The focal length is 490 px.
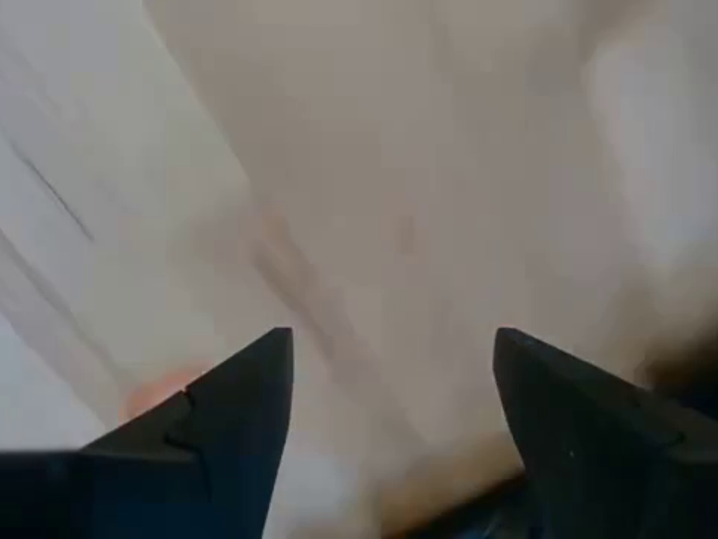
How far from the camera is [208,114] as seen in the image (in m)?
0.182

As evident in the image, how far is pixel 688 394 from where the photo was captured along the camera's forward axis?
0.869 feet

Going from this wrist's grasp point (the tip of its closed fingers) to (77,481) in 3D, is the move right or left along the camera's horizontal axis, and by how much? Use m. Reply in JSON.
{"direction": "left", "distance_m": 0.030}

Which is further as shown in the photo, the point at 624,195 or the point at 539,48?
the point at 624,195

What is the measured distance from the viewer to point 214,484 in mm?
61

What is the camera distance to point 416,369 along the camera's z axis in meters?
0.237

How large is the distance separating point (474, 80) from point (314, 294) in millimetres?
110

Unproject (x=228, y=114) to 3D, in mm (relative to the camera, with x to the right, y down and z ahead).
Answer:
(-50, -59, 183)

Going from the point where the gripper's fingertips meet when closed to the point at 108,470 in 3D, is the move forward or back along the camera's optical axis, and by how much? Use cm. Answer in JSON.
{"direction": "back", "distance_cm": 7.1}

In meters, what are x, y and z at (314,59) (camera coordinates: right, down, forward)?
(-0.016, -0.078, 0.181)

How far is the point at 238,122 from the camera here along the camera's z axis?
18.5cm

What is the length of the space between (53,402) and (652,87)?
295 millimetres

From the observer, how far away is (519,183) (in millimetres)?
211

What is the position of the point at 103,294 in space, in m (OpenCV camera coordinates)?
(-0.106, 0.010, 0.201)

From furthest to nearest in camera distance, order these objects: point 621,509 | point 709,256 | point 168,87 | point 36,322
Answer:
point 709,256
point 36,322
point 168,87
point 621,509

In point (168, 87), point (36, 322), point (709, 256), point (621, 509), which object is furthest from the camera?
point (709, 256)

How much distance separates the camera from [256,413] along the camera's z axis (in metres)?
0.075

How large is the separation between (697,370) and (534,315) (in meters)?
0.110

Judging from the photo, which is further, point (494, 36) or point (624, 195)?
point (624, 195)

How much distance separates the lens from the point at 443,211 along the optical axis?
0.690ft

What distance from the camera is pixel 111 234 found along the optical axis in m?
0.193

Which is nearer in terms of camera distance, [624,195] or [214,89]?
[214,89]

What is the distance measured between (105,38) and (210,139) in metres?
0.048

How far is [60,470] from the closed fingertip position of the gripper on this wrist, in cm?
8.1

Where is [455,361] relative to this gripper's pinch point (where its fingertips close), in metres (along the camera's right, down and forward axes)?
(0.038, 0.027, 0.130)

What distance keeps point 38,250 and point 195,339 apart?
0.071m
